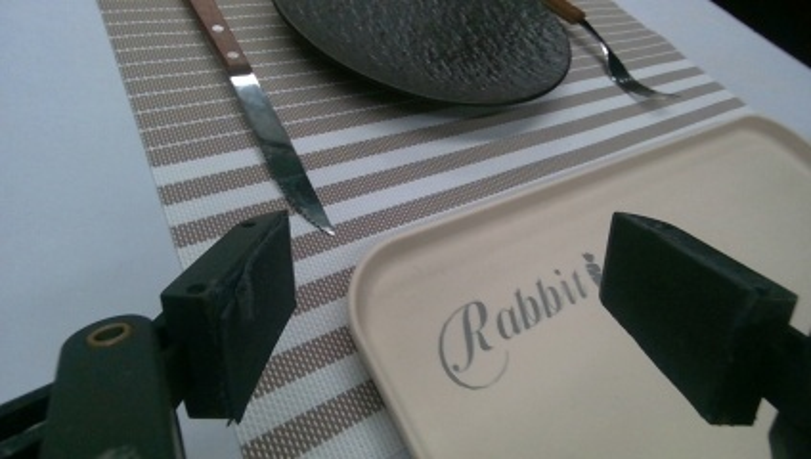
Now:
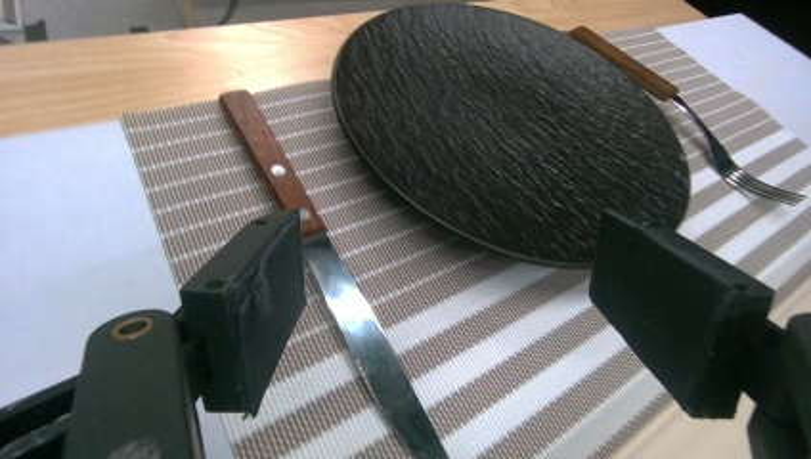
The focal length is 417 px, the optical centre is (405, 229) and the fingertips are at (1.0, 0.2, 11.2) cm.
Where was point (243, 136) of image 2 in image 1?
[193, 8]
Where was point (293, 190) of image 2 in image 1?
[228, 41]
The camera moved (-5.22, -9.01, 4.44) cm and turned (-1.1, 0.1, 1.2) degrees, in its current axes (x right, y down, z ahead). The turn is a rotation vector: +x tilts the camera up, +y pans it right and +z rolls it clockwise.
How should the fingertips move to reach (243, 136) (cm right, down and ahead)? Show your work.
Same point in image 1: (193, 8)
Lens distortion: small
Corrected for the turn = (193, 8) rotated by (1.1, -0.1, -1.2) degrees = (185, 2)
Shift in y = 2 - 136 = -134 px
Pixels from centre = 2 - 229 = -227 px
Depth = (focal length * move down - pixels from centre * move ahead) / shift = (417 * (-9.01) - (-227) * 4.44) / (-134) = (-3757.17 - (-1007.88)) / (-134) = -2749.29 / (-134) = 20.5 cm
Right of the camera = (x - centre x) * depth / focal length = (243 - 405) * 20.5 / 417 = -8.0 cm
Down from the camera = (y - centre y) * depth / focal length = (136 - 229) * 20.5 / 417 = -4.6 cm
From the fingertips = (right, down, depth) - fingertips = (-8.0, -4.6, 20.5) - (1.0, 0.2, 11.2) = (-9.0, -4.8, 9.3) cm
Would the fingertips close on that exact spot? no
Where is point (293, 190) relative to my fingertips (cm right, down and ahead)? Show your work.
Same point in image 1: (228, 41)
Lens distortion: small
Corrected for the turn = (228, 41) rotated by (1.1, -0.1, -1.2) degrees = (222, 35)
Shift in y = 35 - 190 = -155 px
Pixels from centre = 35 - 229 = -194 px
Depth = (focal length * move down - pixels from centre * move ahead) / shift = (417 * (-9.01) - (-194) * 4.44) / (-155) = (-3757.17 - (-861.36)) / (-155) = -2895.81 / (-155) = 18.7 cm
Right of the camera = (x - centre x) * depth / focal length = (293 - 405) * 18.7 / 417 = -5.0 cm
Down from the camera = (y - centre y) * depth / focal length = (190 - 229) * 18.7 / 417 = -1.7 cm
From the fingertips = (right, down, depth) - fingertips = (-5.0, -1.7, 18.7) - (1.0, 0.2, 11.2) = (-6.0, -1.9, 7.5) cm
Would the fingertips close on that exact spot? no
